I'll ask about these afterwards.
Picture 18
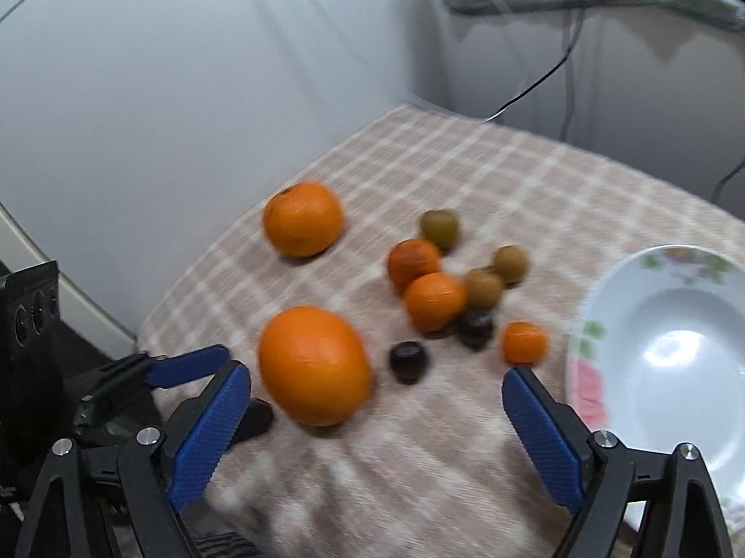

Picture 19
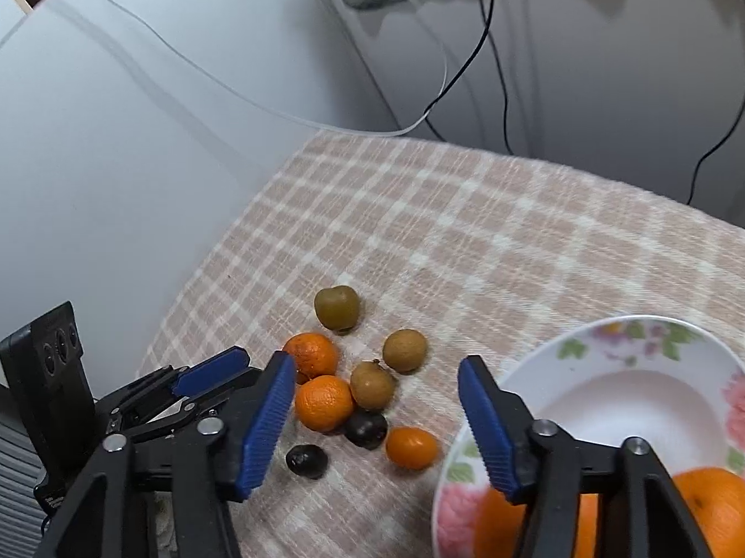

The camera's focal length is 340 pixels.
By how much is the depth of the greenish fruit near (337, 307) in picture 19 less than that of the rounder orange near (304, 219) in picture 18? 0.038 meters
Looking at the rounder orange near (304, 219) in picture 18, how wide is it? 0.071 meters
